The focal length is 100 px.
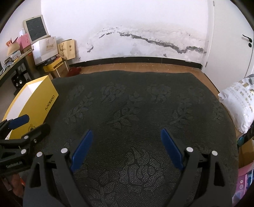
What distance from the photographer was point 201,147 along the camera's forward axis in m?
0.17

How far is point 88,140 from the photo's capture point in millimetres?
97

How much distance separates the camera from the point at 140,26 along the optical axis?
106.2 centimetres

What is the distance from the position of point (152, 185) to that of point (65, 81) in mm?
548

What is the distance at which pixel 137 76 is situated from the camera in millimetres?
394

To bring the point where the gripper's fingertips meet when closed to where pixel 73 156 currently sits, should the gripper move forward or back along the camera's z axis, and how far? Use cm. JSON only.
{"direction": "back", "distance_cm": 6.8}

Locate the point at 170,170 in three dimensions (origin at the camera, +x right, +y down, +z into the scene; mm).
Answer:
(91, 139, 156)

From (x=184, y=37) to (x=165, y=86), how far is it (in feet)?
4.67

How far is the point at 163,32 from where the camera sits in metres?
1.08

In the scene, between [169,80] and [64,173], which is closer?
[64,173]

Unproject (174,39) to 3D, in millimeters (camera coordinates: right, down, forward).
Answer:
(717, -999, 1121)

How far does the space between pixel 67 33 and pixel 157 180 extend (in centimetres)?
194.8

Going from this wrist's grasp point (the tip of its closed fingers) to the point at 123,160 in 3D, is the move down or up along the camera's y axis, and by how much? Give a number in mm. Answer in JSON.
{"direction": "down", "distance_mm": 82}

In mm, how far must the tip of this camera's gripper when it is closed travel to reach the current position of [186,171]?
93

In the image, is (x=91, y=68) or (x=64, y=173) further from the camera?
(x=91, y=68)

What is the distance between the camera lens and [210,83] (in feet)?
3.54

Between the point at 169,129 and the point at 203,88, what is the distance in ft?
0.93

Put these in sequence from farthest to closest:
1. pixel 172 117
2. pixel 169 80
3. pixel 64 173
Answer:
pixel 169 80 > pixel 172 117 > pixel 64 173

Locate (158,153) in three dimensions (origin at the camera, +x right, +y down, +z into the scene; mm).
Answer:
(66, 108, 186)

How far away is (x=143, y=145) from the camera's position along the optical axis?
203 mm

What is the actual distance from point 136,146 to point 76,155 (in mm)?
162

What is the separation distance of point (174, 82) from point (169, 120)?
0.627 ft

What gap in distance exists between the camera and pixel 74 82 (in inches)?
16.00

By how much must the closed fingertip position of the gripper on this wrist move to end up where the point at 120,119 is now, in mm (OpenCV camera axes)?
(-20, 3, 126)

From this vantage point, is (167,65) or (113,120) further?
(167,65)

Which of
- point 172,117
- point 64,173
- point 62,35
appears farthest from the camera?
point 62,35

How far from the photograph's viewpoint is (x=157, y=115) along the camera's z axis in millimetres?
257
